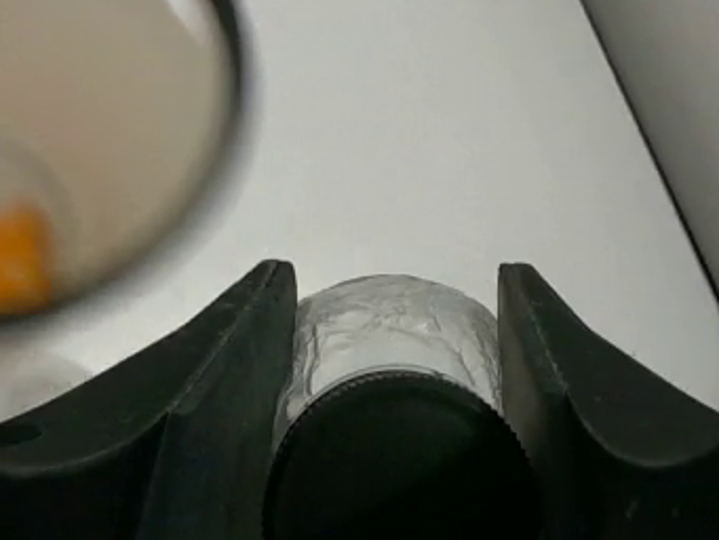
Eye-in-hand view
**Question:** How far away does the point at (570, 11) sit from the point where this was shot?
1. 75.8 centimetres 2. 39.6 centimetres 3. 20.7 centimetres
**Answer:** 1

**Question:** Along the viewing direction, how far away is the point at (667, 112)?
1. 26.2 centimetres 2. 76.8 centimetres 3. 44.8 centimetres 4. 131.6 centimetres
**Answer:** 2

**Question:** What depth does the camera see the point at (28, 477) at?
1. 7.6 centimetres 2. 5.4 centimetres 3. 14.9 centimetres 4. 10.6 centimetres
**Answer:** 2

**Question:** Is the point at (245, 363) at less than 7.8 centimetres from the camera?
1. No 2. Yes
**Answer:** 1

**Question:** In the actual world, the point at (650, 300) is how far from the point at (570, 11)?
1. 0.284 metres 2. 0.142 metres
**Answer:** 1

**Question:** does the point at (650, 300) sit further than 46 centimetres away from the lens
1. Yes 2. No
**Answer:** 1

